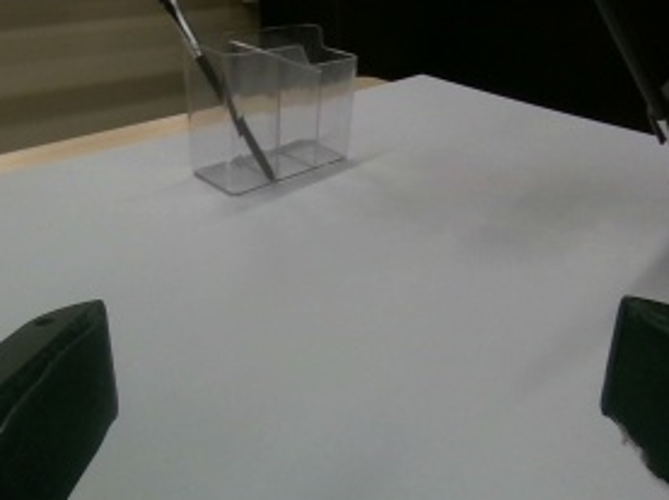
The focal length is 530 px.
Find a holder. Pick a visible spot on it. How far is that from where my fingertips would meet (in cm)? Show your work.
Where the fingertips would meet: at (352, 320), depth ≈ 11.4 cm
Holder: at (286, 76), depth ≈ 36.9 cm
Ahead = object depth - fingertip depth = 36.9 - 11.4 = 25.5 cm
Right of the fingertips ≈ -2.5 cm
Down from the fingertips ≈ -15.6 cm
Straight-line distance = √(ahead² + right² + down²) = √(25.5² + (-2.5)² + (-15.6)²) = 30.0 cm
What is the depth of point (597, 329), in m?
0.282
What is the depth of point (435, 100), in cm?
61.8
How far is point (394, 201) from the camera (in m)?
0.394
